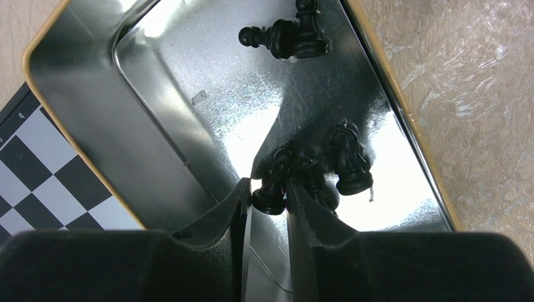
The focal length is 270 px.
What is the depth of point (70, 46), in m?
0.11
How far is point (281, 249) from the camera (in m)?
0.17
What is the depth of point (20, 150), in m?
0.17
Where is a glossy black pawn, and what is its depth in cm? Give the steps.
Location: (267, 196)
Endpoints: (267, 213), (275, 153)
Size in pixels = √((275 - 267)² + (213 - 153)²) = 61 px
True size ≈ 3.0 cm
Distance = focal length · true size / size in pixels = 270 · 3.0 / 61 = 13.3 cm
